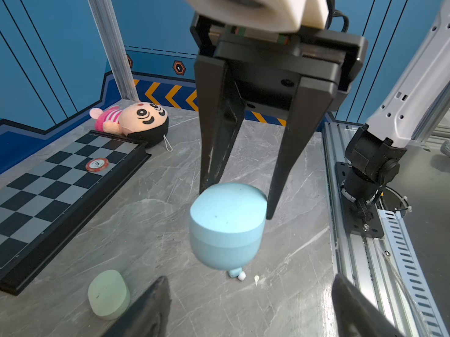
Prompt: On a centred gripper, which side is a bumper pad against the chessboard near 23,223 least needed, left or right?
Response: right

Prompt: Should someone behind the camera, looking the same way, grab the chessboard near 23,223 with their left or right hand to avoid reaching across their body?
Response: left

